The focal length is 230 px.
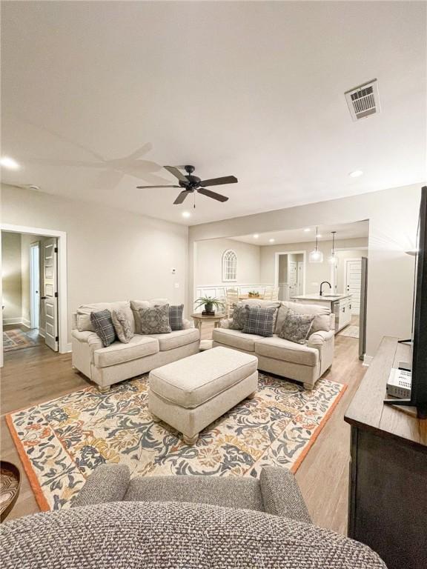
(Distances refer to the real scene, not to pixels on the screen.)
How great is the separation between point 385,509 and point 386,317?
132 inches

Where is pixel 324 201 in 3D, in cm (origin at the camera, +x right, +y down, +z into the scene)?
(198, -148, 418)

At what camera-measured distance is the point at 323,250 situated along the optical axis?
8.24m

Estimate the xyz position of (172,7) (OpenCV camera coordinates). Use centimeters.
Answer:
(-22, -145, 123)

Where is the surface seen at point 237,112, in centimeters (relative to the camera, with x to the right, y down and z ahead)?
(21, -147, 201)

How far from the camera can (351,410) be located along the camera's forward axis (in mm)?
1016

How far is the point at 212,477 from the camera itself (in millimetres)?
1094

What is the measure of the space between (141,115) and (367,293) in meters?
3.87

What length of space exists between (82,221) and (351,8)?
4496mm

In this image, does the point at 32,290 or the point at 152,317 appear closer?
the point at 152,317

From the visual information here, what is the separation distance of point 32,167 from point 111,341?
97.4 inches

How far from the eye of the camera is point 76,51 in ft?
4.85

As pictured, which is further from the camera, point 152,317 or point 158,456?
point 152,317

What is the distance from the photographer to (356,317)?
800 cm

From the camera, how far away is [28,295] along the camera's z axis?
251 inches

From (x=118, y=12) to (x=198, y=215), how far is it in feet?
13.4

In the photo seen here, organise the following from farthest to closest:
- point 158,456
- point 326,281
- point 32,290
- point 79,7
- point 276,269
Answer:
point 276,269 > point 326,281 > point 32,290 > point 158,456 > point 79,7

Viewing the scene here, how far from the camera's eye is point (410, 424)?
3.00 feet

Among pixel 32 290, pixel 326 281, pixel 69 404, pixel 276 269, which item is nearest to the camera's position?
pixel 69 404

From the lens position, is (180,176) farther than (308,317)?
No

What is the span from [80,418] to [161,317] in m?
1.65

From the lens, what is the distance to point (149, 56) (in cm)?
151

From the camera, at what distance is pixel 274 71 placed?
1601mm
